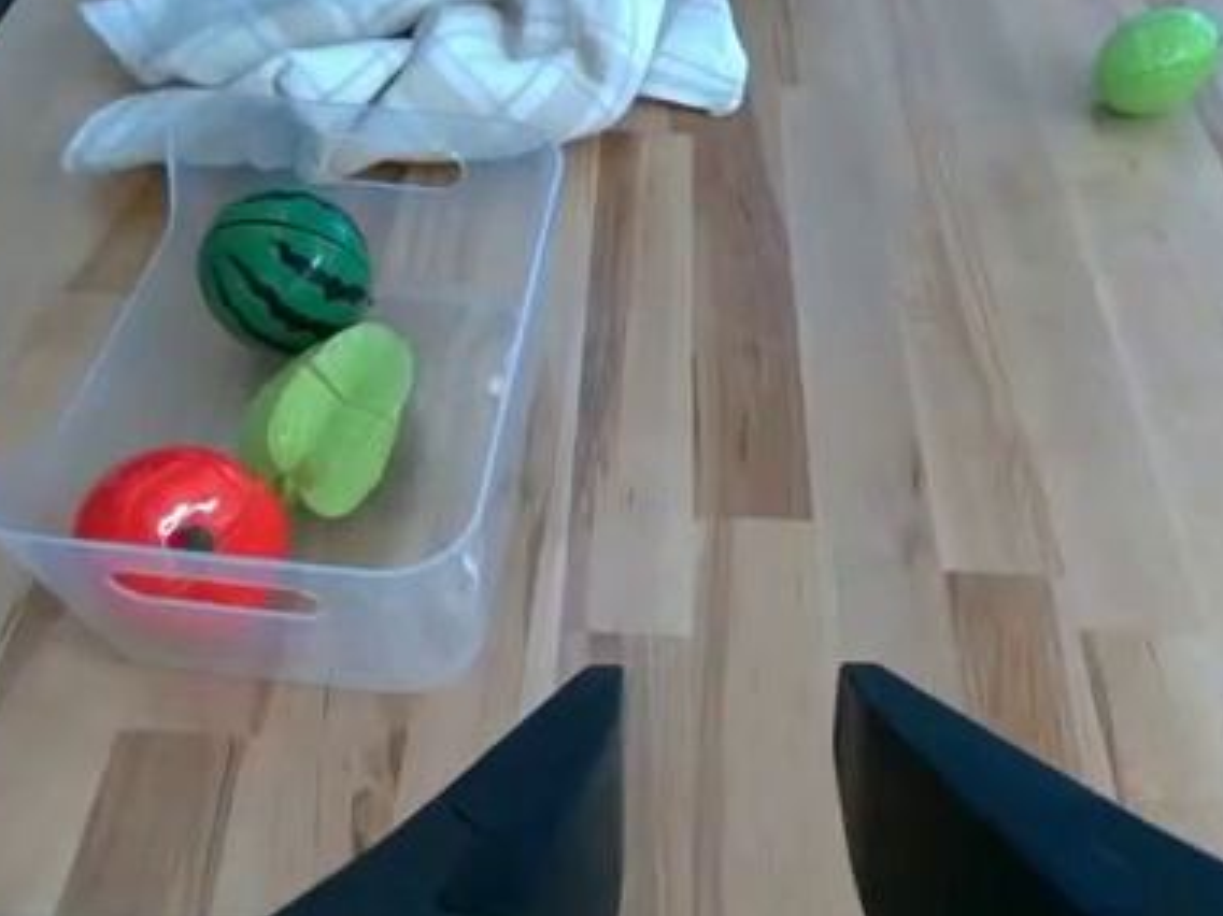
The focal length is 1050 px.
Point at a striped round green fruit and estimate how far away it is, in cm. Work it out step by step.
Pixel: (1160, 56)
Opposite edges: (1122, 26), (1190, 95)
Span in the image = √((1190 − 1122)² + (95 − 26)²) = 97 px
Real span ≈ 4.8 cm
Distance from the camera = focal length × real span ÷ span in the image = 1050 × 4.8 ÷ 97 = 52.0 cm
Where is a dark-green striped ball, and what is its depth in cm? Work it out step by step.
Pixel: (285, 269)
Opposite edges: (211, 305), (359, 231)
Span in the image = √((359 − 211)² + (305 − 231)²) = 165 px
Real span ≈ 5.8 cm
Distance from the camera = focal length × real span ÷ span in the image = 1050 × 5.8 ÷ 165 = 36.9 cm
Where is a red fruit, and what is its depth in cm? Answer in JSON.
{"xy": [179, 498], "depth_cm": 30.0}
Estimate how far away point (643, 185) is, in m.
0.481
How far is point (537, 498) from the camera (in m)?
0.375
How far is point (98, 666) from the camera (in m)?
0.327
